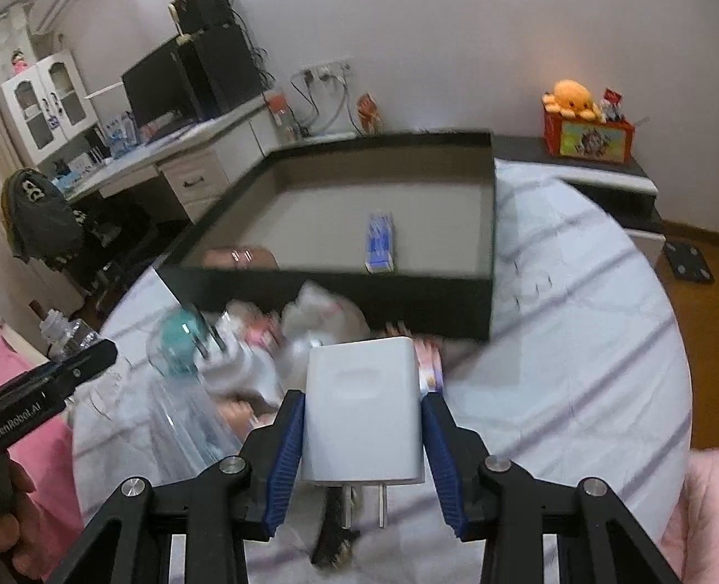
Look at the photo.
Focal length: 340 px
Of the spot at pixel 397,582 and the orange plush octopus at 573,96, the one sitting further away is the orange plush octopus at 573,96.
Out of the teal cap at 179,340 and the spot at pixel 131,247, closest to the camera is the teal cap at 179,340.
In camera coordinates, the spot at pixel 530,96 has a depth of 104.8 centimetres.
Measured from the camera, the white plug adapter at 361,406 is 10.5 centimetres away.
